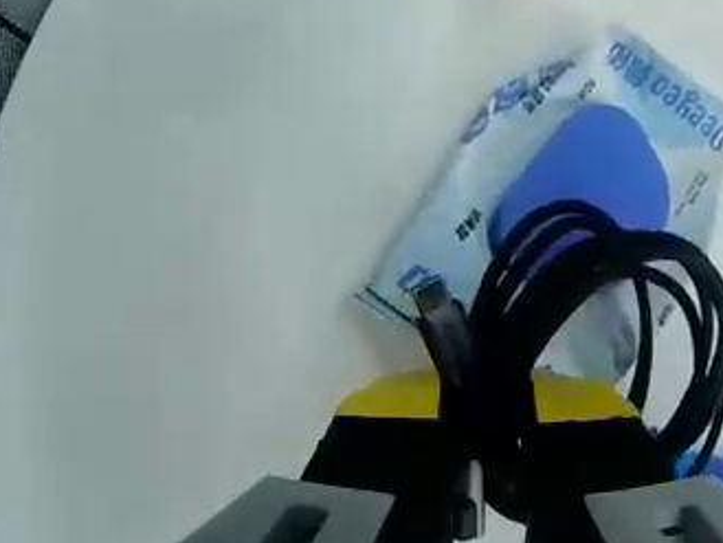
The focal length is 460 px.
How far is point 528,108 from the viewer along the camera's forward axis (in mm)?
202

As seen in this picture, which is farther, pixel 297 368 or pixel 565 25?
pixel 565 25

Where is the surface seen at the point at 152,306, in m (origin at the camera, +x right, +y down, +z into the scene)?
(-0.086, 0.018, 0.177)

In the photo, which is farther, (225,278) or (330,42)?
(330,42)

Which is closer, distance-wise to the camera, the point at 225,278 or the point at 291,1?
the point at 225,278

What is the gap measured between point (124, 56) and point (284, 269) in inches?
5.60

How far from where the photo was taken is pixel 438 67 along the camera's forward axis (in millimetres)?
214

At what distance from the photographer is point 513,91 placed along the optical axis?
0.669 ft

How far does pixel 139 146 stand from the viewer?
0.192 metres

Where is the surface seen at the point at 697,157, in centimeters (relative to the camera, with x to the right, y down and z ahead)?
(17.7, -5.5, 19.5)

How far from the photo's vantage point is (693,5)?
0.254m

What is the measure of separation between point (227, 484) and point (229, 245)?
0.095 m

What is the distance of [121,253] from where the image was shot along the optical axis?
0.180 meters

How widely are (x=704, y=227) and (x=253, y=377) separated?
0.217 meters

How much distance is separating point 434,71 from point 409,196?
0.230ft

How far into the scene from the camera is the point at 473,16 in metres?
0.225

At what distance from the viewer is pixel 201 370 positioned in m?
0.173

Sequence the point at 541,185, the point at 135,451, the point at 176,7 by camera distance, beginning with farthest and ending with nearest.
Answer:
the point at 176,7
the point at 541,185
the point at 135,451

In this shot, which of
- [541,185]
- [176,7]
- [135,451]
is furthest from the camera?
[176,7]

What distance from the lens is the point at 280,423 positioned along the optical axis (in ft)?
0.560

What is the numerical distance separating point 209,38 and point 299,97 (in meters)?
0.063

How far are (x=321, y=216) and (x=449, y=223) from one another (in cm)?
5.2

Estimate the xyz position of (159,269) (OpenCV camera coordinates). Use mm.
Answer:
(-84, 3, 181)
